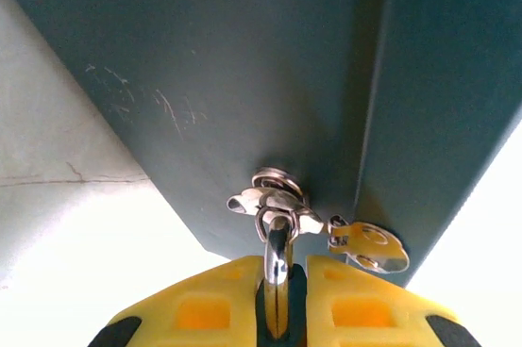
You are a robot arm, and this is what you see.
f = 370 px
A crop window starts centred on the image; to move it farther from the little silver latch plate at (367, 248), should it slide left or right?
Left.
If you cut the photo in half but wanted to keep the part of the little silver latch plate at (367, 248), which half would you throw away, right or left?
Left.
